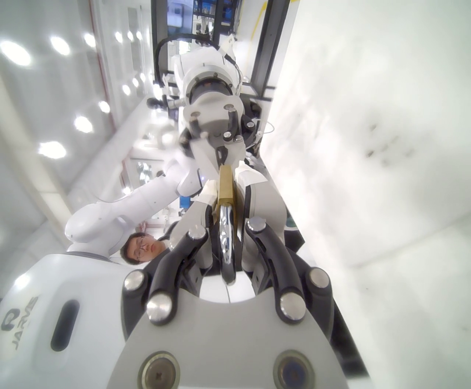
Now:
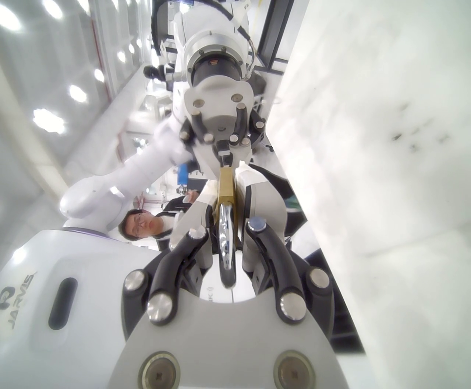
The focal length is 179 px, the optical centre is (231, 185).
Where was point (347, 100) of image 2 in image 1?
[328, 121]
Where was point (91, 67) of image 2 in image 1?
[98, 100]
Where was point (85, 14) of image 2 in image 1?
[92, 51]
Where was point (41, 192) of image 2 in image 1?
[44, 220]
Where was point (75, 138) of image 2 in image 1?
[80, 166]
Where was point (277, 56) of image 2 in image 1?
[268, 85]
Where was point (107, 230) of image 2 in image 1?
[110, 254]
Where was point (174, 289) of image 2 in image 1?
on the gripper
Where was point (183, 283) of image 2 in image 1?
on the gripper
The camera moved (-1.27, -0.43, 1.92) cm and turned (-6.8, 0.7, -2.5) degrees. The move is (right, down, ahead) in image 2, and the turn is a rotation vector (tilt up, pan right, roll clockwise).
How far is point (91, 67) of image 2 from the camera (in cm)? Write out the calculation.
Same point in image 1: (98, 100)
Lens distortion: too large to triangulate
Depth by eye ≈ 381.9 cm
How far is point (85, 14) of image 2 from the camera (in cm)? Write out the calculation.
Same point in image 1: (92, 51)
Lens distortion: too large to triangulate
Depth by eye ≈ 326.1 cm
